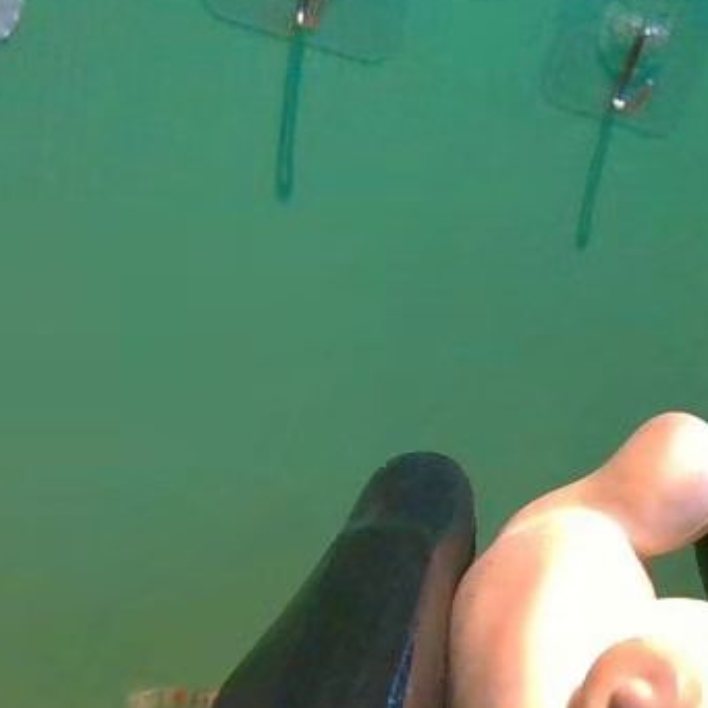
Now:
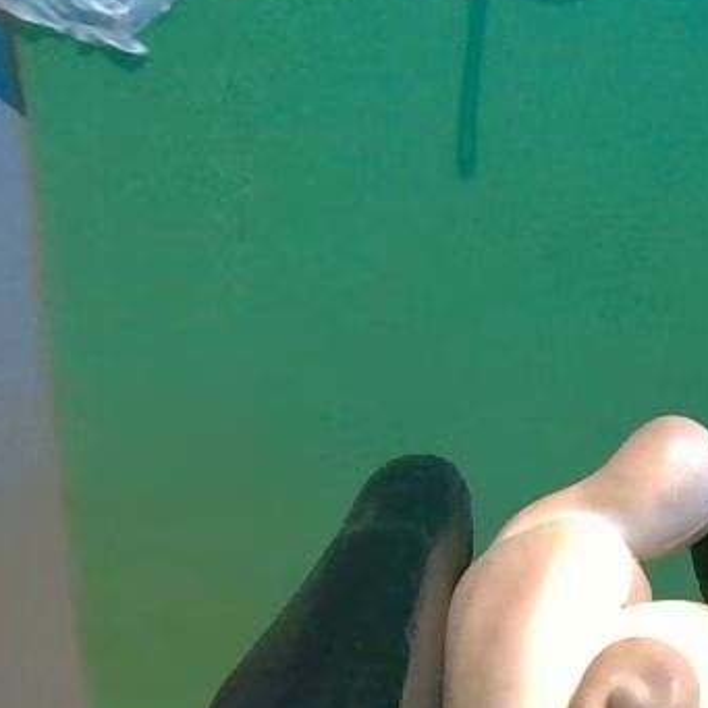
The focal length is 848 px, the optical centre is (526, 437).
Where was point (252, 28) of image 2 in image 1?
[88, 59]
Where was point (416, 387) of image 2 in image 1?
[234, 391]
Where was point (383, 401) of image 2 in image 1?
[202, 404]
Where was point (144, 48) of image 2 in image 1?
out of view
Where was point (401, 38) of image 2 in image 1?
[227, 80]
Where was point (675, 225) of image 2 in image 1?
[465, 254]
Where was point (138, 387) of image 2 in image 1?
out of view
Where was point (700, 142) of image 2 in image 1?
[484, 185]
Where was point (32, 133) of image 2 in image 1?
out of view
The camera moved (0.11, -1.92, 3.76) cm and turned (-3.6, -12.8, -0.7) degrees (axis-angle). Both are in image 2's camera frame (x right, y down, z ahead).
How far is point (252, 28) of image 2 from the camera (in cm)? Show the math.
Match in image 1: (88, 59)
Lens distortion: small
With the camera's turn undone = (88, 59) rotated by (3.6, 12.8, 0.7) degrees = (302, 24)
Disparity in x = 302 - 252 = 50 px
Pixels from centre = 302 - 526 = -224 px
Depth = (focal length * move right - pixels from centre * move ahead) / disparity = (848 * 0.11 - (-224) * 3.76) / 50 = (93.28 - (-842.24)) / 50 = 935.52 / 50 = 18.7 cm
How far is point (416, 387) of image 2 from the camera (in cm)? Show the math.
Match in image 1: (234, 391)
Lens distortion: small
With the camera's turn undone = (234, 391) rotated by (3.6, 12.8, 0.7) degrees = (434, 338)
Disparity in y = 338 - 387 = -49 px
Pixels from centre = 338 - 437 = -99 px
Depth = (focal length * move down - pixels from centre * move ahead) / disparity = (848 * (-1.92) - (-99) * 3.76) / (-49) = (-1628.16 - (-372.24)) / (-49) = -1255.92 / (-49) = 25.6 cm
